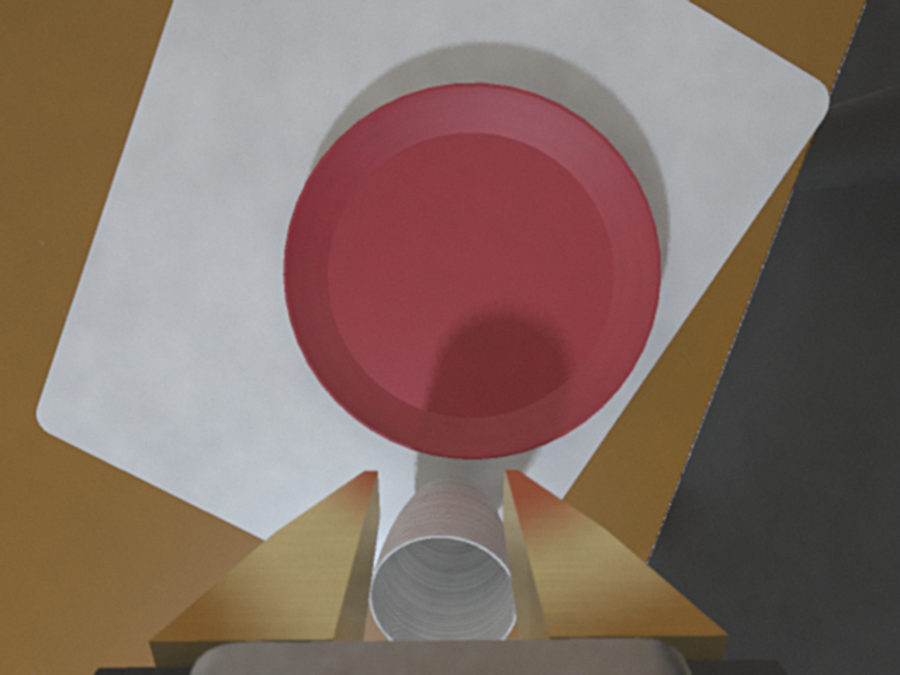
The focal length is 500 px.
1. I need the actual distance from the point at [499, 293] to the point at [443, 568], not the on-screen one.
About 19.8 cm.
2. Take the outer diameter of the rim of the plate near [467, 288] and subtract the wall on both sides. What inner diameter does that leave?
About 22.7 cm.
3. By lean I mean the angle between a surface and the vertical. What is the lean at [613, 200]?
About 59 deg.
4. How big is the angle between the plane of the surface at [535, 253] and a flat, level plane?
About 0 deg.
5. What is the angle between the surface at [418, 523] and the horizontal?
About 88 deg.
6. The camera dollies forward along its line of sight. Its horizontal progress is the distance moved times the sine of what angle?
About 14 deg.
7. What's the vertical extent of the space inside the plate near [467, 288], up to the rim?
About 1.4 cm.
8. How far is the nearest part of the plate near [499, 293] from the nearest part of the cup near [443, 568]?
About 1.6 cm.
